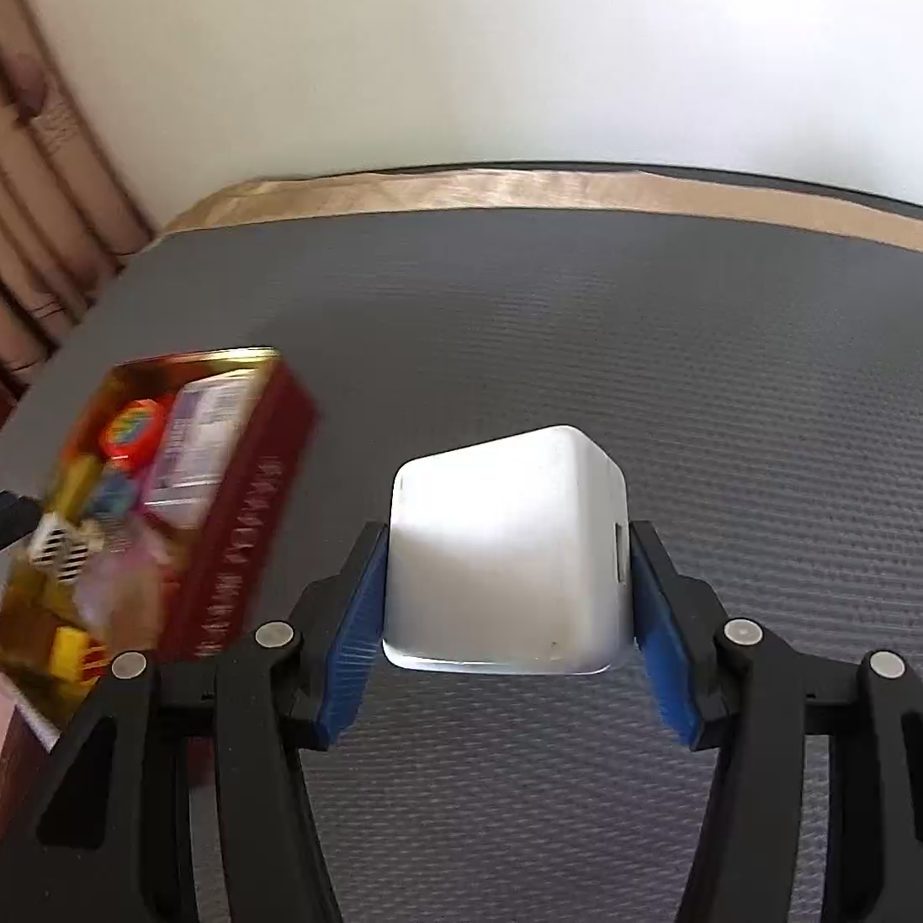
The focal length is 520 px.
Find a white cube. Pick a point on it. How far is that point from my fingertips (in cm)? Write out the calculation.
Where the fingertips would meet: at (514, 545), depth ≈ 12.9 cm
White cube: at (508, 537), depth ≈ 9.7 cm
Ahead = object depth - fingertip depth = 9.7 - 12.9 = -3.2 cm
Right of the fingertips ≈ -0.1 cm
Down from the fingertips ≈ -1.1 cm
Total distance = sqrt(ahead^2 + right^2 + down^2) = sqrt((-3.2)^2 + (-0.1)^2 + (-1.1)^2) = 3.4 cm
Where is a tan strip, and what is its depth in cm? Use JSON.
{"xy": [251, 203], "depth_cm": 49.0}
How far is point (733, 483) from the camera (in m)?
0.202
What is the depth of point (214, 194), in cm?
53.8
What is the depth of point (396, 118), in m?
0.420
